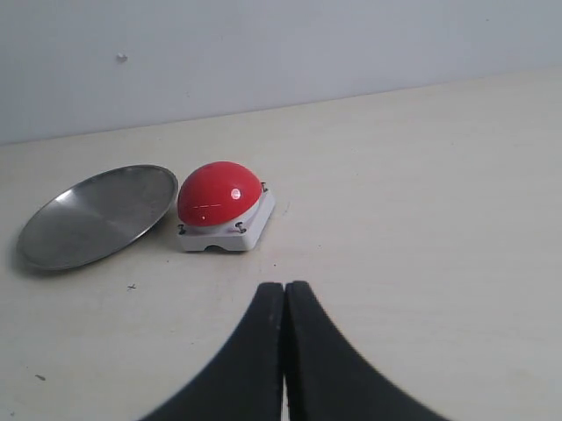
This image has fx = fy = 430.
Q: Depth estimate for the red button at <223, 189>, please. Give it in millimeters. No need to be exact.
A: 438mm
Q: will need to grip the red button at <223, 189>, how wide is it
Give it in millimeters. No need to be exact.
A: 87mm
